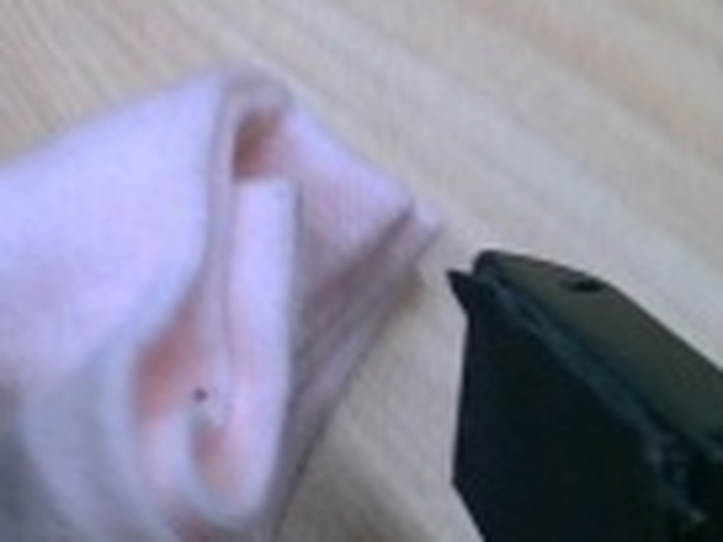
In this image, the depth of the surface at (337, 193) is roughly 0.105 meters.
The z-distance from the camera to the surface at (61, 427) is 0.089 meters.
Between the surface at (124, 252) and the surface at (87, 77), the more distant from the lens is the surface at (87, 77).
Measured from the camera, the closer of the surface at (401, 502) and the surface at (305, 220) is the surface at (305, 220).
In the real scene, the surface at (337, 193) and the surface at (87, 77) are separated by 0.058 meters, point to point.
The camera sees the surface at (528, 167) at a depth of 0.147 meters.
